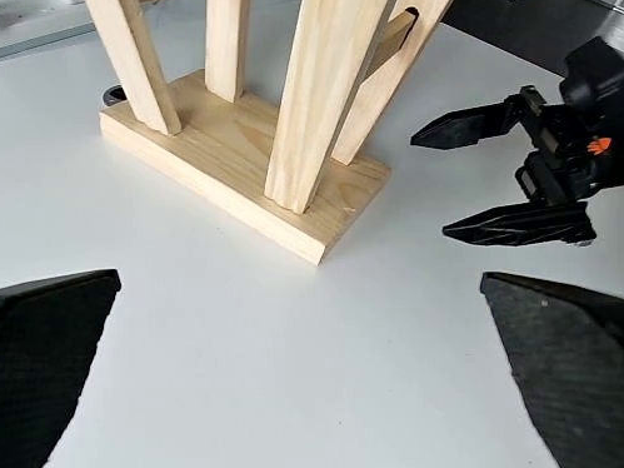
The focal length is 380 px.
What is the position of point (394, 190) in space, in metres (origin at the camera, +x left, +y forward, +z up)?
(-0.082, 0.386, 0.042)

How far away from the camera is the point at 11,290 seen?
6.3 centimetres

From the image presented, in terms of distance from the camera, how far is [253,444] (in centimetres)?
20.3

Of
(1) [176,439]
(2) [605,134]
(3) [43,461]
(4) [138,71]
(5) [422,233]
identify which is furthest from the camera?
(5) [422,233]

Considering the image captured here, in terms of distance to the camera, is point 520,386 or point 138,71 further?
point 138,71

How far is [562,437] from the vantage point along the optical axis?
6.6 cm

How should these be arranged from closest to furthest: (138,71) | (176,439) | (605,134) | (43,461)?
(43,461) < (176,439) < (605,134) < (138,71)

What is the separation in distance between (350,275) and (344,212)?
54 mm

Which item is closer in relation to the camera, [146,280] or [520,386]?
[520,386]

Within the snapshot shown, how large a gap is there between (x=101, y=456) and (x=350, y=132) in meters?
0.30

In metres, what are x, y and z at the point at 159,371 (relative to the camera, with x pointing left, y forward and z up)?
(0.092, 0.219, -0.082)

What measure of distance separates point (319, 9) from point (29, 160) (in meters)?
0.28

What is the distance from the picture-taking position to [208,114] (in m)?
0.37

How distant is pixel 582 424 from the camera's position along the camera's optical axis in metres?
0.06

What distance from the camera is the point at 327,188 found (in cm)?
33.2

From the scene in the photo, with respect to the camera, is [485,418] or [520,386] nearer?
[520,386]

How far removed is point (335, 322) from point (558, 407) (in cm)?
20.6

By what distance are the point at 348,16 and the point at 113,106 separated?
0.845 ft

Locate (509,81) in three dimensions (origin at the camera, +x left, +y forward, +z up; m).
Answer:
(-0.309, 0.627, 0.237)

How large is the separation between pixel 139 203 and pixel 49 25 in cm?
30.4

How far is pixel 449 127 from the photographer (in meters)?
0.29

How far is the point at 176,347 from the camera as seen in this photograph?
0.23 metres

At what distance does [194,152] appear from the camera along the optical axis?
0.33 metres
